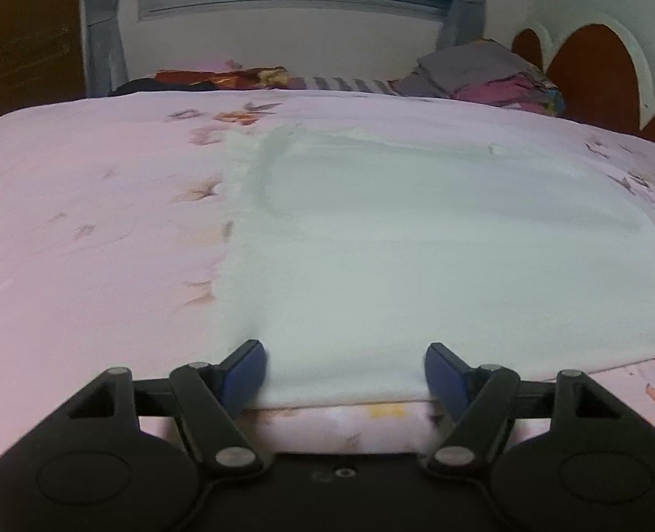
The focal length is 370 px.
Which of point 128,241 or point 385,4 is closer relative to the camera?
point 128,241

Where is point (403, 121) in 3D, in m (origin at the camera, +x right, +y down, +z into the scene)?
(0.088, -0.170, 0.408)

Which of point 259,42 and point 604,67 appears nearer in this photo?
point 604,67

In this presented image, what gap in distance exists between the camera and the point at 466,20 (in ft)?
4.975

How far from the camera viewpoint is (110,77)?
1400 mm

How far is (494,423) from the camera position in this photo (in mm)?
70

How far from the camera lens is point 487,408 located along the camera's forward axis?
77 millimetres

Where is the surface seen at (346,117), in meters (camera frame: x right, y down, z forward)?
(0.020, -0.168, 0.397)

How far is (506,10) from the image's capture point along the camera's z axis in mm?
1494

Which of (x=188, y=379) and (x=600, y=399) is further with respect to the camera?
(x=188, y=379)

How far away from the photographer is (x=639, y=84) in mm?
869

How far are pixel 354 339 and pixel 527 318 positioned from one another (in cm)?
9.8

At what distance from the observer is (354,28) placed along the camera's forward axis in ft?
5.196

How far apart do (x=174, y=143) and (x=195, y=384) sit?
29.2cm

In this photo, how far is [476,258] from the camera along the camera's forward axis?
8.62 inches

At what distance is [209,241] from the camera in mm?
215

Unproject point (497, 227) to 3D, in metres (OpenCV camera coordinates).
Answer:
(0.124, -0.028, 0.250)

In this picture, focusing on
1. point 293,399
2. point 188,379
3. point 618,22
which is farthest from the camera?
point 618,22

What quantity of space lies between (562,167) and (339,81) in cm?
153.1

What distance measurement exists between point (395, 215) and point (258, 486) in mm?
216

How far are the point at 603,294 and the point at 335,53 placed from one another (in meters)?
1.824

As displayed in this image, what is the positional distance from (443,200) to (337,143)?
12.1 centimetres

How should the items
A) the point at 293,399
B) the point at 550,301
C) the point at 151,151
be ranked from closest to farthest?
1. the point at 293,399
2. the point at 550,301
3. the point at 151,151
